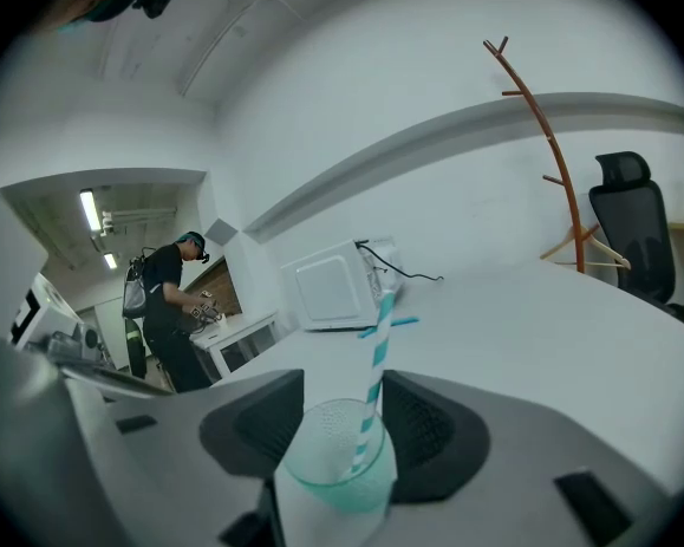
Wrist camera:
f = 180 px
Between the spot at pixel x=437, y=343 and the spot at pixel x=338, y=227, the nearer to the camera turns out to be the spot at pixel x=437, y=343.
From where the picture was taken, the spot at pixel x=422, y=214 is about 90.2 cm away.
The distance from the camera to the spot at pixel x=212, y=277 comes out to 231.3 cm.
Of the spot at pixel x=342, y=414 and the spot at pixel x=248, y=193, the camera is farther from the spot at pixel x=248, y=193.
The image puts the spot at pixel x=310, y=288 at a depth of 55.0 cm.
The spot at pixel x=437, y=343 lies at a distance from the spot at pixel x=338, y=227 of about 97.9 cm.
